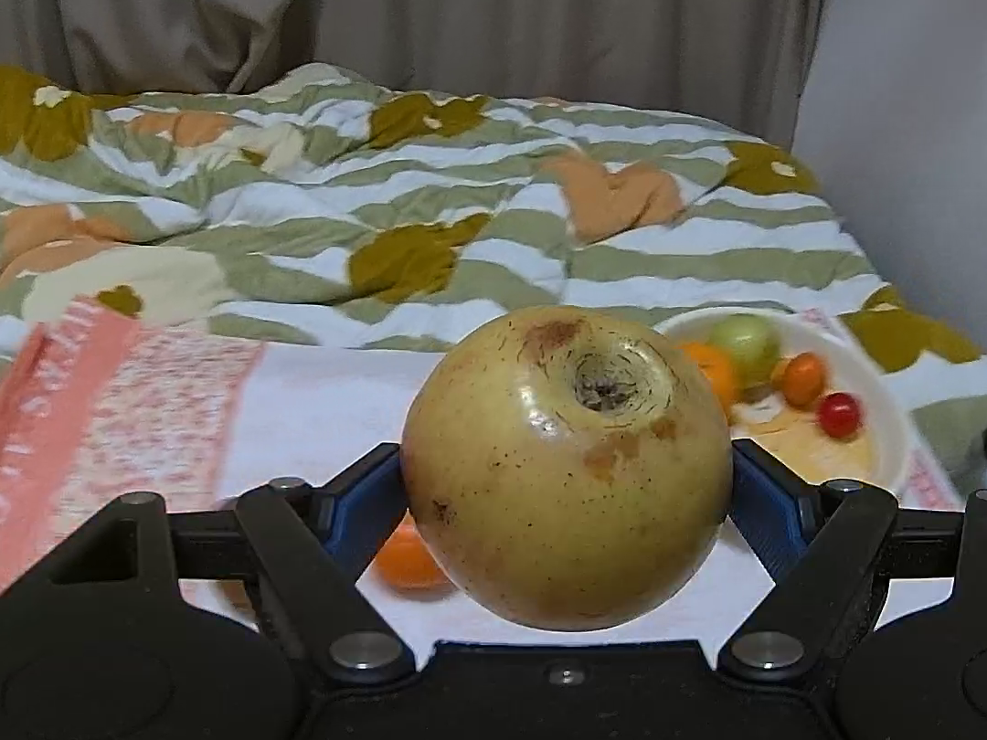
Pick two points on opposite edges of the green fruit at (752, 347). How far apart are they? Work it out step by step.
True span ≈ 5.0 cm
Endpoints: (728, 316), (772, 372)
Span in the image = sqrt((772 - 728)^2 + (372 - 316)^2) = 71 px
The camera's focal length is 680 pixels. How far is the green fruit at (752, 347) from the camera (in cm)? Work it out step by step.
Distance = focal length * true span / span in the image = 680 * 5.0 / 71 = 47.9 cm
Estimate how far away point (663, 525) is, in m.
0.115
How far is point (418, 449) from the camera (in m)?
0.126
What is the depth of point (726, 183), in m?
1.157
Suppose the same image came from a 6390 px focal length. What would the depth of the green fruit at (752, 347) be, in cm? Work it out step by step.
Distance = focal length * true span / span in the image = 6390 * 5.0 / 71 = 450.0 cm
